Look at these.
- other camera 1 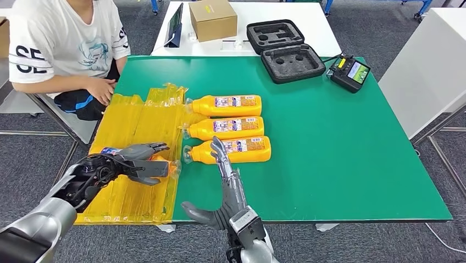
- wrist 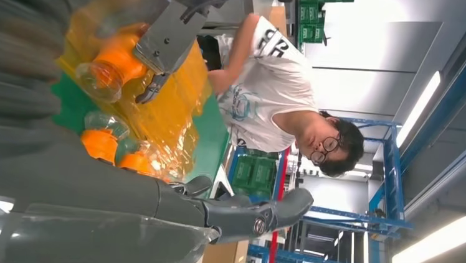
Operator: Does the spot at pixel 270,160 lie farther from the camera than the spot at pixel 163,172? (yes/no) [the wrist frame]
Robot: yes
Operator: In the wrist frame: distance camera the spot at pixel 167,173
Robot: The camera is 0.64 meters from the spot at pixel 167,173.
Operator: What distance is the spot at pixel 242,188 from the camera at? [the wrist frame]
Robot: That's 2.80 meters.
